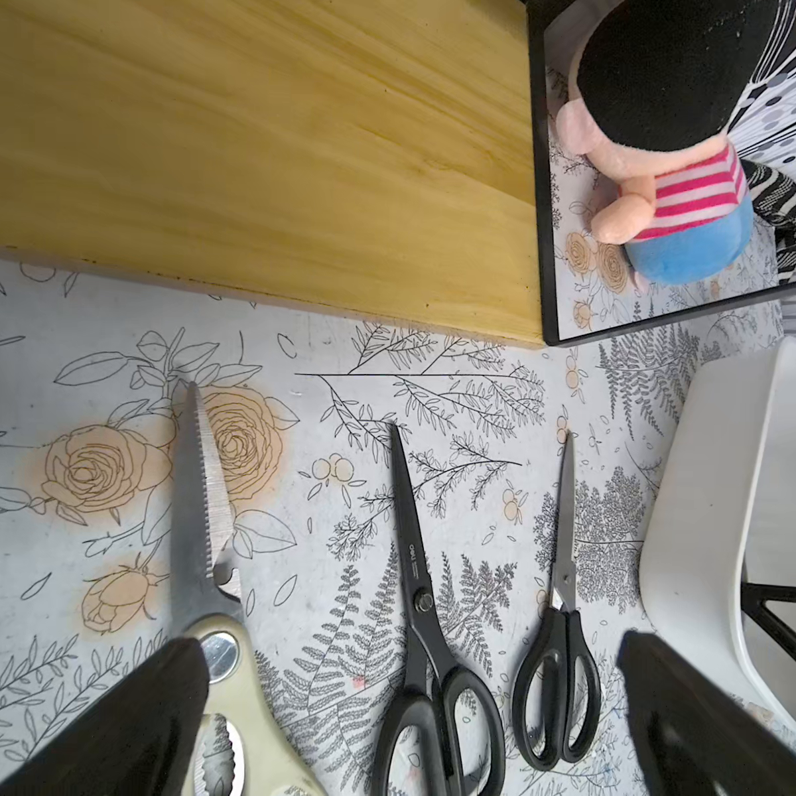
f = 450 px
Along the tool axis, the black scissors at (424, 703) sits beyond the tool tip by 0.06 m.
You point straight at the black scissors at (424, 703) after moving 0.01 m to the right and 0.11 m down.
